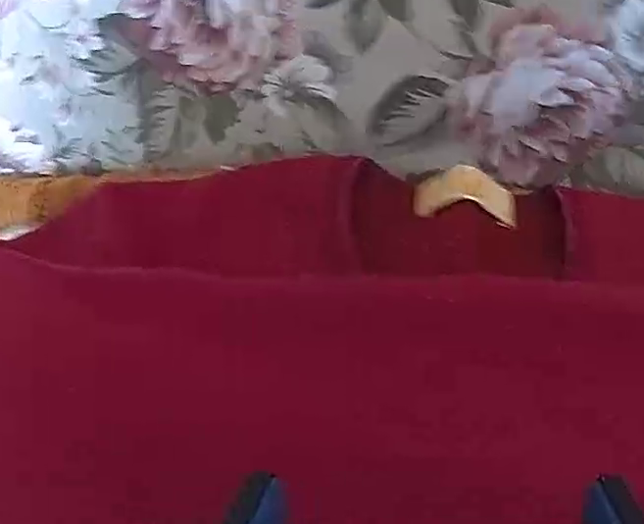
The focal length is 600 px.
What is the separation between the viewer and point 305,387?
0.580ft

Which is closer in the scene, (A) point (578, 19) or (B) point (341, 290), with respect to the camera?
(B) point (341, 290)

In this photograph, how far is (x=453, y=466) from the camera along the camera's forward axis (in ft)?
0.514

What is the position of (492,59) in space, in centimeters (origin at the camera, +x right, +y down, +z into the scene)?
(7.0, -9.0, 24.6)

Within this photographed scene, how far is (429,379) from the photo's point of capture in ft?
0.582

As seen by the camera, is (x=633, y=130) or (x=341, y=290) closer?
(x=341, y=290)

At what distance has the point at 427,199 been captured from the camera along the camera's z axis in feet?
0.836

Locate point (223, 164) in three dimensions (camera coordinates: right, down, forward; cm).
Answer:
(-4.9, -4.8, 29.2)

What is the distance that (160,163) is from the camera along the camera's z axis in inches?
11.60

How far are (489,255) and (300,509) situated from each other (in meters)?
0.131

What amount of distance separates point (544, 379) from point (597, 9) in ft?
0.537

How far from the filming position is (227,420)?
170 mm

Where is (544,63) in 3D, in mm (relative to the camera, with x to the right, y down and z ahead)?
(93, -90, 242)

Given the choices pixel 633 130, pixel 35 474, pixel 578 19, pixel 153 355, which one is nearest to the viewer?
pixel 35 474

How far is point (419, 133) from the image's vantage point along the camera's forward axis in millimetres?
271

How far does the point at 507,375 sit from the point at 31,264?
0.582 feet

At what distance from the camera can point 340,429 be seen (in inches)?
6.56

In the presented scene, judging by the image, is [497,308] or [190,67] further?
[190,67]

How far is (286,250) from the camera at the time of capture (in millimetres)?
238

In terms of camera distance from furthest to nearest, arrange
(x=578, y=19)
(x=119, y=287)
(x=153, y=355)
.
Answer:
(x=578, y=19) > (x=119, y=287) > (x=153, y=355)

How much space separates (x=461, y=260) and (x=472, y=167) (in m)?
0.064

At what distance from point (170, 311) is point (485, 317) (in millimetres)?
105

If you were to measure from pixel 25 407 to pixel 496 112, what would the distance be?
0.733ft
